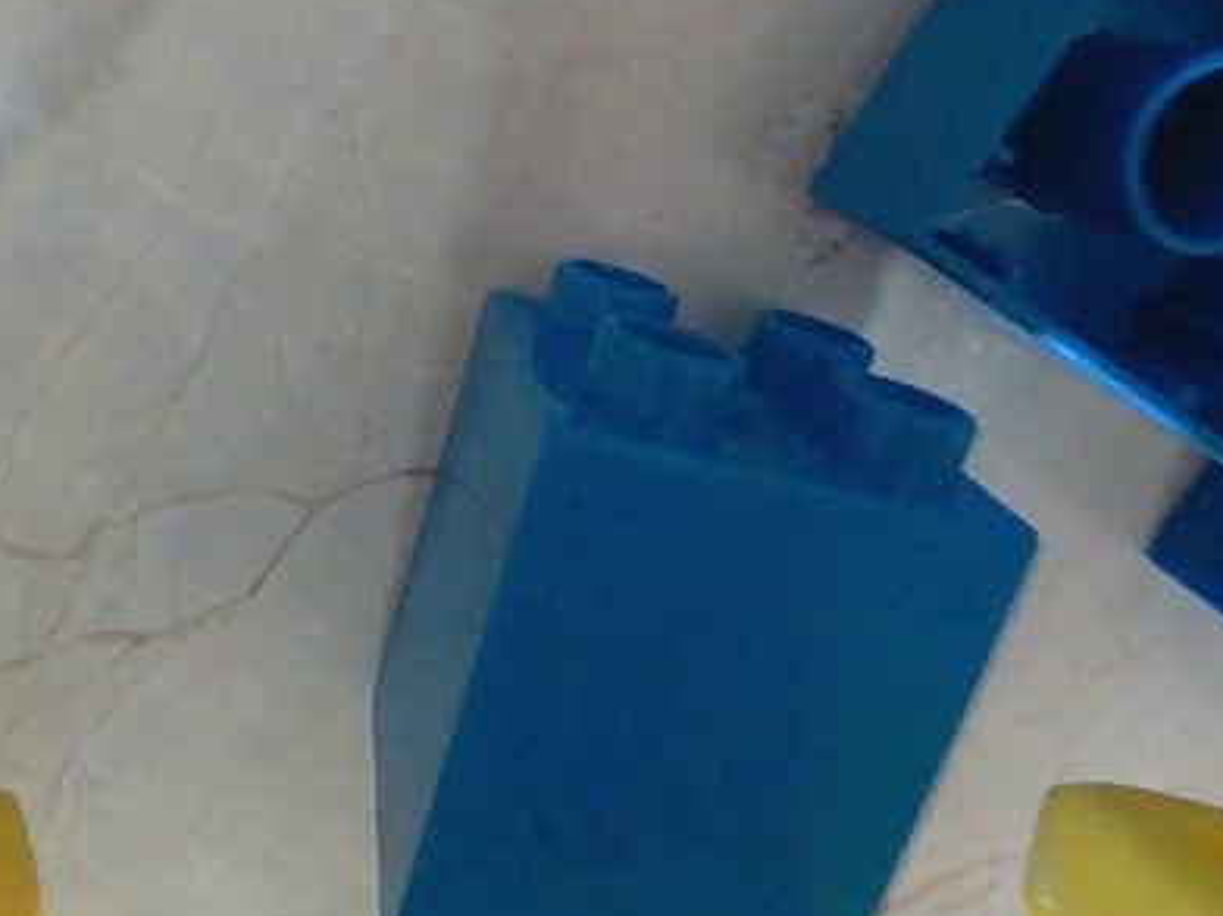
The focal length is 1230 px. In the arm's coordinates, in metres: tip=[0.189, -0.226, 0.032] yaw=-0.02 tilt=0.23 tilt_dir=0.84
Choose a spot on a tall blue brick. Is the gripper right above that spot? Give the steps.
Tall blue brick: pixel (695, 698)
Spot straight below the gripper: (530, 853)
Offset right in the image ~ 0.008 m
Offset up in the image ~ 0.021 m
Image right, in the arm's axes = (cos(yaw), sin(yaw)) = (cos(-0.02), sin(-0.02)) = (1.000, -0.020)
Image up, in the arm's axes = (-sin(yaw), cos(yaw)) = (0.020, 1.000)
Move = offset right * image right + offset up * image up = 0.008 * (1.000, -0.020) + 0.021 * (0.020, 1.000) = (0.008, 0.021) m
Target = tip + move = (0.189, -0.226) + (0.008, 0.021) = (0.197, -0.205) m
Length of the move = sqrt(0.008**2 + 0.021**2) = 0.022 m
Lined up (within 0.02 m)? 0.022 >= 0.02, so no
